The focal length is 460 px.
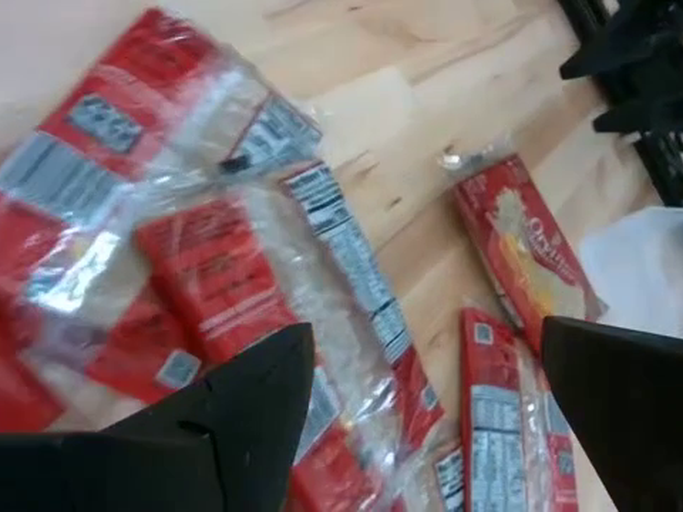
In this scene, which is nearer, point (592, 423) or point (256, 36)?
point (592, 423)

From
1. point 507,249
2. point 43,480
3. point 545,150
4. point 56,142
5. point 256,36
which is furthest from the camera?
point 545,150

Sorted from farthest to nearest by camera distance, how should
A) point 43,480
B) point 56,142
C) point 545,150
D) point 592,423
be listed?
point 545,150, point 56,142, point 592,423, point 43,480

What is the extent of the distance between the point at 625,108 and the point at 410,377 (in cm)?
24.0

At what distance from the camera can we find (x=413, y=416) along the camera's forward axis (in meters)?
0.25

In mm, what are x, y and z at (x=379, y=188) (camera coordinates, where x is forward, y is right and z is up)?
(288, 24, 42)

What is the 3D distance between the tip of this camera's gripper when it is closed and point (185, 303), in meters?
0.12

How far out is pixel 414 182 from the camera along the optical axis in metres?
0.31

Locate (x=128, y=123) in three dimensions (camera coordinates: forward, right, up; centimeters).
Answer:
(20.1, -8.8, 5.6)

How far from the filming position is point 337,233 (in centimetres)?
24.2

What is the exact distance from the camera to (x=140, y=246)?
19.2cm

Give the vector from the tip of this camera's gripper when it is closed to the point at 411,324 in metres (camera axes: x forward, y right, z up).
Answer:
(0.170, 0.023, -0.022)

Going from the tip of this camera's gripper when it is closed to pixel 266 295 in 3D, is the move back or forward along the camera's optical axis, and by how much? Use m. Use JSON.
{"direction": "forward", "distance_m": 0.100}

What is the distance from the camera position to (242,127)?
22.7 centimetres

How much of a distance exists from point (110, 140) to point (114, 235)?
0.04 meters

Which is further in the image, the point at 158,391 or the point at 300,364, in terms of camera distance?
the point at 158,391

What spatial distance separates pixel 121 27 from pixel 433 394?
0.804 feet

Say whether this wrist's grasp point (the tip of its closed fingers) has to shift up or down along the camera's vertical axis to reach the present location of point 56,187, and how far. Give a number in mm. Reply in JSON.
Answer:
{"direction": "up", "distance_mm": 46}

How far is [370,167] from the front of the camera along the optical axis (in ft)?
0.94

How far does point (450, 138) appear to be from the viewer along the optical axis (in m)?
0.34

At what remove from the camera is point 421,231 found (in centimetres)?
30.0

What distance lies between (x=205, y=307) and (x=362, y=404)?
0.09 meters

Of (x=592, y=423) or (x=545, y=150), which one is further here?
(x=545, y=150)

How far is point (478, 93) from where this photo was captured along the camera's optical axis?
1.217 ft

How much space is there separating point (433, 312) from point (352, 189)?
0.09m

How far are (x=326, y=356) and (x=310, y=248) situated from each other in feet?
0.17

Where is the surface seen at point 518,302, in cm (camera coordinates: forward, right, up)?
(31.2, 12.5, -3.2)
